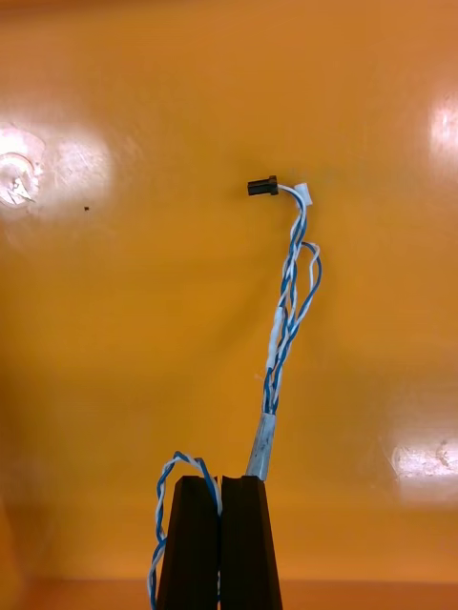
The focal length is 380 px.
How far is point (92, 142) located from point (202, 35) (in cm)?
5.4

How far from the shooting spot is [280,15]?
0.411 feet

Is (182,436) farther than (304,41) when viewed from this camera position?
Yes

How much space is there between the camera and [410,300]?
150mm

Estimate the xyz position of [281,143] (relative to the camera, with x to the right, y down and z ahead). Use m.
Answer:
(0.022, -0.059, 0.136)

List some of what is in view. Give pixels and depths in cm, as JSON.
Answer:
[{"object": "black connector", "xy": [263, 188], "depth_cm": 13.8}]

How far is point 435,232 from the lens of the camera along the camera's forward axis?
14.1 centimetres

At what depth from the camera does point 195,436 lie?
176 millimetres

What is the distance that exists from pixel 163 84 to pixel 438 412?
6.83 inches

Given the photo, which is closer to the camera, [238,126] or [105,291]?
[238,126]

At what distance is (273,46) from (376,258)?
85mm

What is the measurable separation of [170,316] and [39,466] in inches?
4.23

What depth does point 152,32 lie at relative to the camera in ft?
0.42

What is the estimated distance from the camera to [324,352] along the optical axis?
0.521 feet

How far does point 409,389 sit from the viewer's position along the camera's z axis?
161 millimetres

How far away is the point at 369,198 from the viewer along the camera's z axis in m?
0.14

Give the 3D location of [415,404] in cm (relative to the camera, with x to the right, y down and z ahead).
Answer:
(8.5, 4.4, 16.3)
